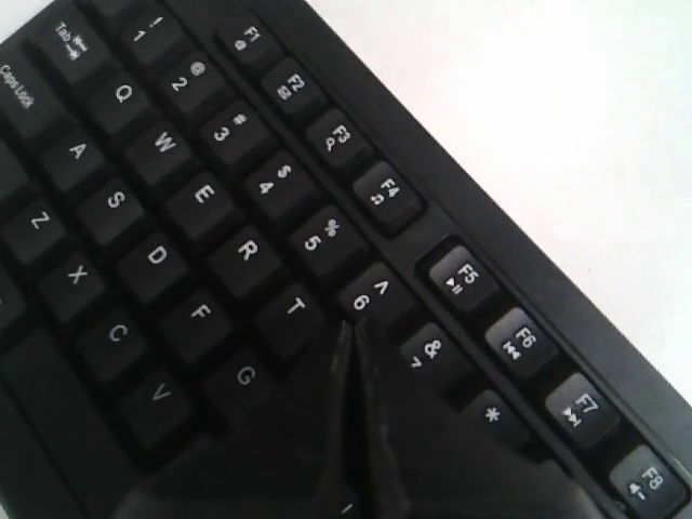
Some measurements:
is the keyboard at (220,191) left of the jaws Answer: Yes
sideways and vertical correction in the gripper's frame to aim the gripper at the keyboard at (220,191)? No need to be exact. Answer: Left: 3 cm; up: 4 cm
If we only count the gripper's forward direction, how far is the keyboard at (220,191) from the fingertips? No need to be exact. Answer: 3 cm
